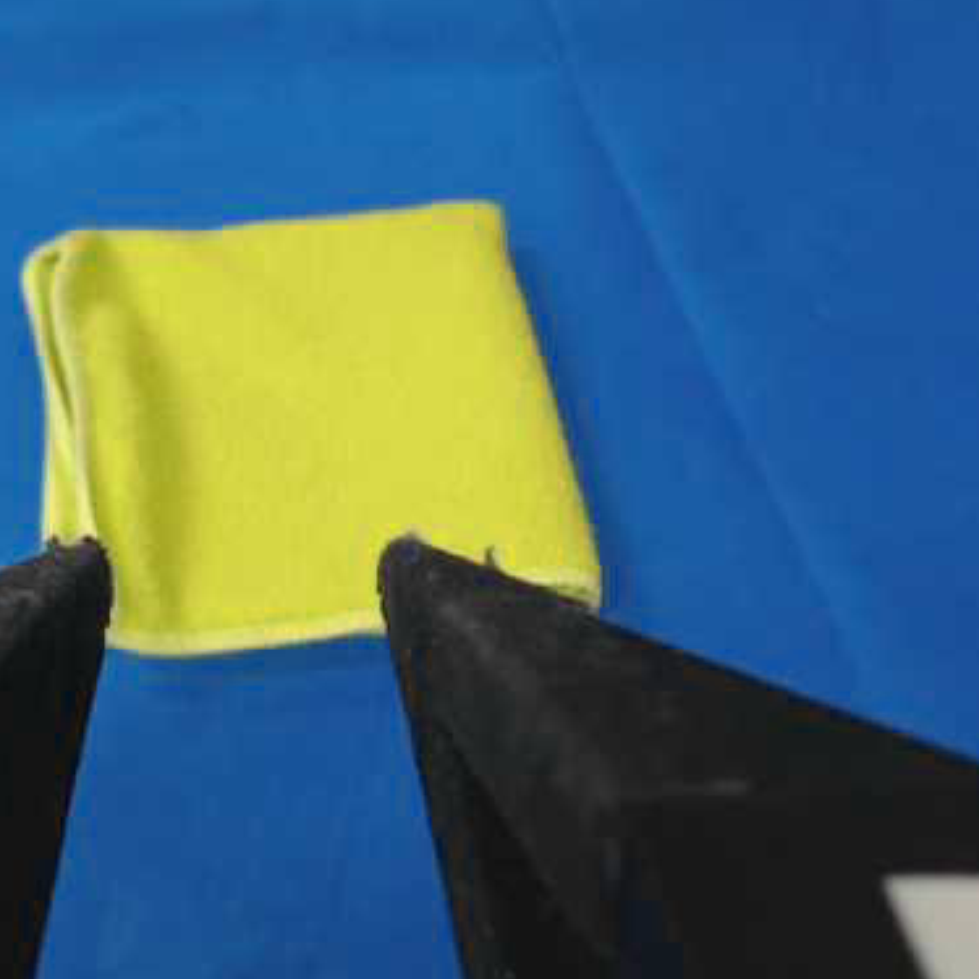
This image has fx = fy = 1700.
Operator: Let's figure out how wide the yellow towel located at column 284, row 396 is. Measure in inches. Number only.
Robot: 5.5
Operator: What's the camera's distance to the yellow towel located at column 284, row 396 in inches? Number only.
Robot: 18.9
